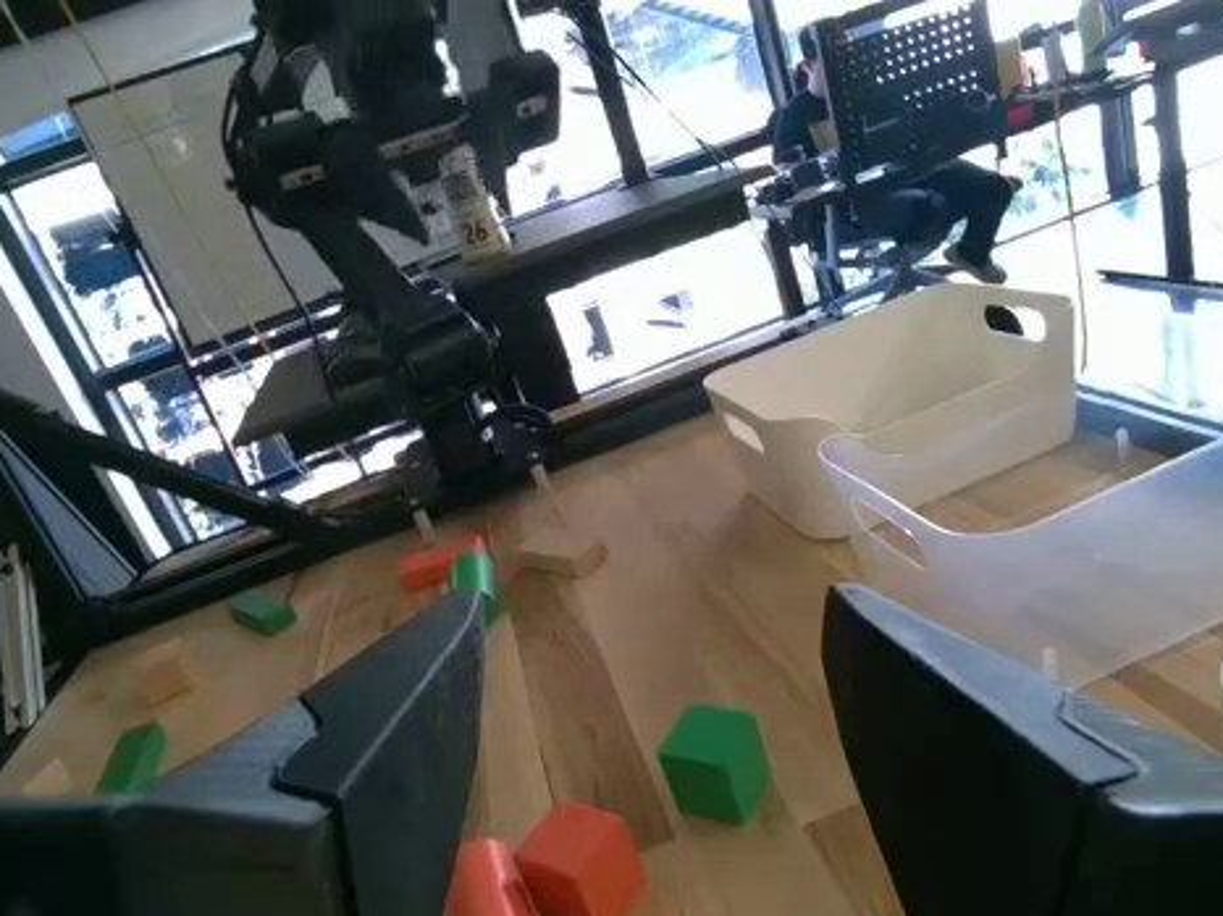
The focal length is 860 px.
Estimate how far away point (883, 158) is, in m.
2.14
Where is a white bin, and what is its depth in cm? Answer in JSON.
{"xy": [909, 376], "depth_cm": 61.3}
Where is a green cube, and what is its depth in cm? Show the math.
Location: (715, 765)
Endpoints: (713, 709), (713, 820)
Apparent size = 820 − 709 = 111 px
Real size ≈ 4.1 cm
Distance from the camera = focal length × real size / apparent size = 860 × 4.1 / 111 = 31.8 cm
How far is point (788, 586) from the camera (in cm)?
46.2
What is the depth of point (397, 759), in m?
0.07
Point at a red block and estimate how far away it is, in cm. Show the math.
Location: (581, 862)
Endpoints: (534, 832), (631, 904)
Apparent size = √((631 − 534)² + (904 − 832)²) = 121 px
Real size ≈ 4.2 cm
Distance from the camera = focal length × real size / apparent size = 860 × 4.2 / 121 = 29.9 cm
